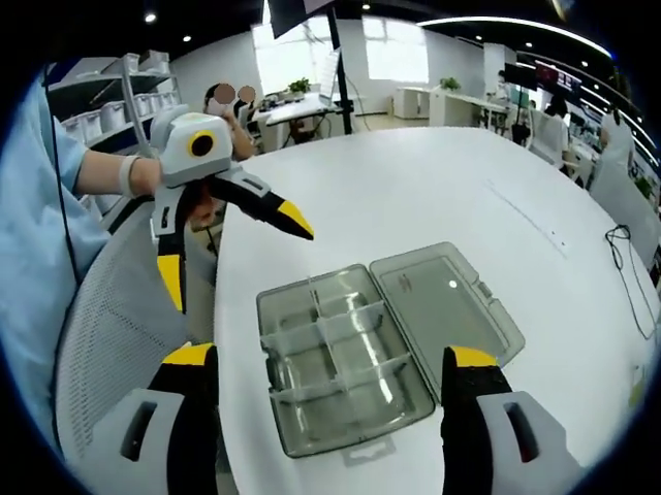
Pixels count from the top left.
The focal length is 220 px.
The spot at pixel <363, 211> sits 36.2 cm from the camera.
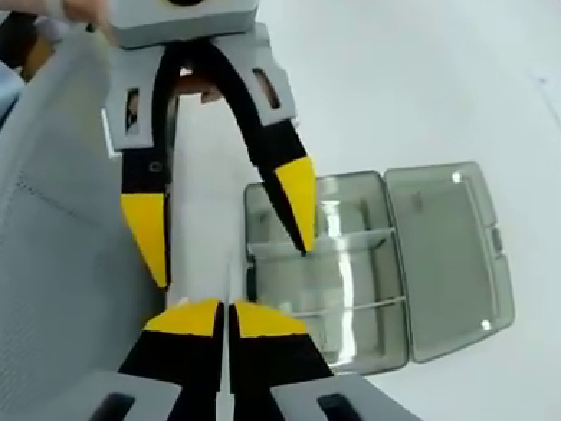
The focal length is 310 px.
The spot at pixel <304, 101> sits 33.4 cm from the camera.
